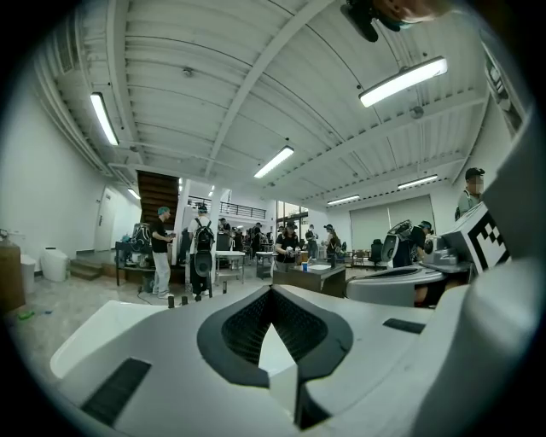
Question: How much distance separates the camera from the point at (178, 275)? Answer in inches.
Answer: 97 in.

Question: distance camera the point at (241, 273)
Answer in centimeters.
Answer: 312 cm.

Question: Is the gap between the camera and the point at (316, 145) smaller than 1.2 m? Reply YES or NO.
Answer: NO.

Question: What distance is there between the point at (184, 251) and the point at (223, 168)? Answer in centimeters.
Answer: 237 cm.

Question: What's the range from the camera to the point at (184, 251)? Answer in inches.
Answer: 114 in.

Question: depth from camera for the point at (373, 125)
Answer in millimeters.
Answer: 1492 mm.

